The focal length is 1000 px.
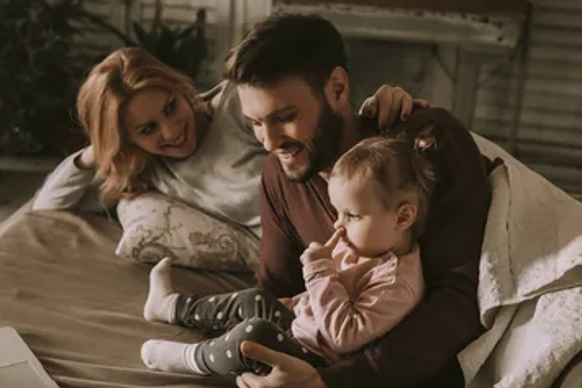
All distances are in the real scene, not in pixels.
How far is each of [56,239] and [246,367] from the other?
2.61 ft

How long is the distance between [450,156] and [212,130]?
72cm

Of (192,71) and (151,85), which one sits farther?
(192,71)

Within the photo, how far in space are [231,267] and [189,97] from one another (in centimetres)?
39

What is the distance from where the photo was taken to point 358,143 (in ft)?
5.65

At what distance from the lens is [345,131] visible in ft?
5.78

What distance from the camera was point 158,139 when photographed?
7.11 ft

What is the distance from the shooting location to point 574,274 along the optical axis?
155 cm

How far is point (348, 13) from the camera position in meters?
3.43

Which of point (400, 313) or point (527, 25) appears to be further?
point (527, 25)

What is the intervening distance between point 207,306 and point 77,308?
10.8 inches

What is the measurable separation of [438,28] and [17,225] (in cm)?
168

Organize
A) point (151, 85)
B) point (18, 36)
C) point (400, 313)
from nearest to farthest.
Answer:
point (400, 313)
point (151, 85)
point (18, 36)

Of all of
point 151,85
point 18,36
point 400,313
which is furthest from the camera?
point 18,36

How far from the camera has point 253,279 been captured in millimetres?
2096

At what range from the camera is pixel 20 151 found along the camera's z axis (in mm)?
3833

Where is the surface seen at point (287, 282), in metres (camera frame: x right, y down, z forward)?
(-0.01, 0.17, 1.88)

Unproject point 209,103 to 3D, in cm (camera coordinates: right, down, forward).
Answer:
(-19, -21, 230)

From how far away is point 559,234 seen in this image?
1.61m

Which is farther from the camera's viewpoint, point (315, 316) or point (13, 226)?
point (13, 226)

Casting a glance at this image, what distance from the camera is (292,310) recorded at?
1775 mm

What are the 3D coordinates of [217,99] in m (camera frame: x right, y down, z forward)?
(-0.17, -0.21, 2.27)

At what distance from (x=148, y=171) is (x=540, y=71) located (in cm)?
200
